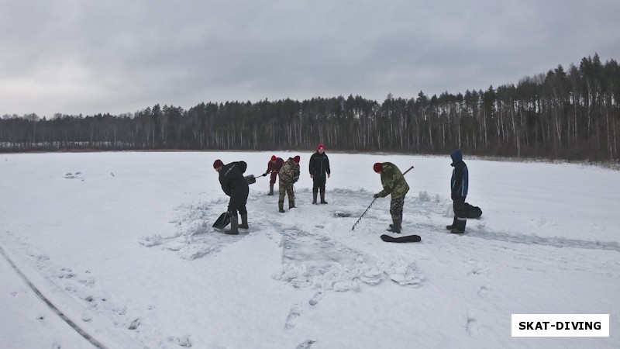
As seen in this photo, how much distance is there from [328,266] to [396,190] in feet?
8.78

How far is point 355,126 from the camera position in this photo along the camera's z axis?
213 feet

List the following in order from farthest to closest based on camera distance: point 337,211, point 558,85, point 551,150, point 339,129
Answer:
point 339,129 > point 558,85 > point 551,150 > point 337,211

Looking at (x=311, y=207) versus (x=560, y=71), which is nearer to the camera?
(x=311, y=207)

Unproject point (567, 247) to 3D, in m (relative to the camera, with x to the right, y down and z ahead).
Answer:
(5.03, 1.41, 6.45)

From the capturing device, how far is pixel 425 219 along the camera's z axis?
873 cm

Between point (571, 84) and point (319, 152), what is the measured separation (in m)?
49.2

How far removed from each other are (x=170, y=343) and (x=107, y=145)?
297 feet

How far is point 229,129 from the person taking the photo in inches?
2985

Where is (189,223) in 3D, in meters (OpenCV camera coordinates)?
(-2.84, 1.16, 7.78)

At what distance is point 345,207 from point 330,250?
166 inches

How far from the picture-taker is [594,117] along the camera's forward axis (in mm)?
40688

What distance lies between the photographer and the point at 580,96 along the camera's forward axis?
4281cm

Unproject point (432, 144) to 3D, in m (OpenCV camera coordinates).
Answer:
(20.24, -4.92, 54.44)

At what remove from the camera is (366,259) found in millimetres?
5672

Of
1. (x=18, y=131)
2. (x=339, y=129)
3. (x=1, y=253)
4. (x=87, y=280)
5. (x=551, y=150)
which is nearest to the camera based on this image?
(x=87, y=280)

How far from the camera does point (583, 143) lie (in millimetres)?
35844

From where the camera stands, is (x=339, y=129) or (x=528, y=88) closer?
(x=528, y=88)

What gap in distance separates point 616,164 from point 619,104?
68.7 feet

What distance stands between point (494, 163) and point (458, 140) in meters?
22.5

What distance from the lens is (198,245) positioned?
6164 mm

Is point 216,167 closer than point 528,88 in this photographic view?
Yes

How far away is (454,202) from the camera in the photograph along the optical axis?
24.7 feet
